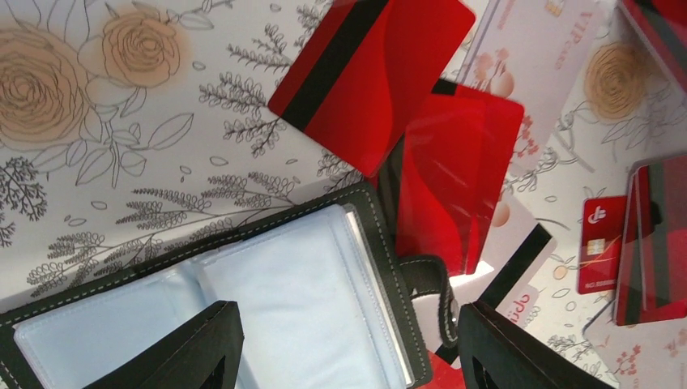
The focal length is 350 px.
### how far sideways is the strap at (423, 267) from the tool tip
Use cm.
right 3.3 centimeters

### Distance from the end of the fingers to the red credit card at (604, 210), please. Use cm.
approximately 16.9 centimeters

### how much further does the gripper need to advance to be level with the strap at (423, 267)
Use cm.
approximately 6.0 centimeters

